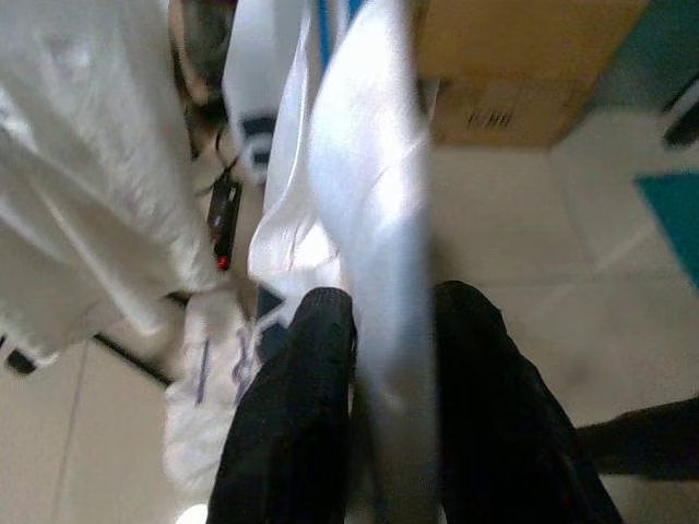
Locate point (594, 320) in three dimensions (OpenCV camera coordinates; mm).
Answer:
(500, 129, 889)

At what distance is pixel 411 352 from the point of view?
0.06 m

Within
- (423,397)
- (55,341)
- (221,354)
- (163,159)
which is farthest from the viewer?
(221,354)

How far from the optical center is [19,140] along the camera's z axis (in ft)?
1.07

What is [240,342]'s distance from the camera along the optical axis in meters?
0.83

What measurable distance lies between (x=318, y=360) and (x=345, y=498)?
19mm

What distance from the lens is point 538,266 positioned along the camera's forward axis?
93.2 centimetres

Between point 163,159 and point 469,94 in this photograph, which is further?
point 469,94

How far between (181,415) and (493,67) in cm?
87.6

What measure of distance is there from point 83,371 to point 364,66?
93.7 cm

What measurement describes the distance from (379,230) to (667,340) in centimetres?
104.2

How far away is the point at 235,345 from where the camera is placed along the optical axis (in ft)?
2.71

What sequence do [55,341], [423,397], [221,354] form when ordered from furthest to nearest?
[221,354]
[55,341]
[423,397]

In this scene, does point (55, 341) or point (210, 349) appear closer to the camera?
point (55, 341)

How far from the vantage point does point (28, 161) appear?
349mm

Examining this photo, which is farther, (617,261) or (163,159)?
(617,261)

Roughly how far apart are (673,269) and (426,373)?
1110mm

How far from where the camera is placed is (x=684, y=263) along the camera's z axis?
94.0 centimetres

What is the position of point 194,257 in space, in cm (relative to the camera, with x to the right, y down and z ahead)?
(-19.4, 0.1, 56.2)

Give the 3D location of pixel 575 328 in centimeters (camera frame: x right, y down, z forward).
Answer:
(45.7, 14.3, 88.2)

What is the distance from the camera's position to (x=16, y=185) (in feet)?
1.18

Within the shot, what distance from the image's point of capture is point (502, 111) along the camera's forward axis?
0.94 metres

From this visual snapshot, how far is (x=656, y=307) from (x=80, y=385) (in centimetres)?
114.4
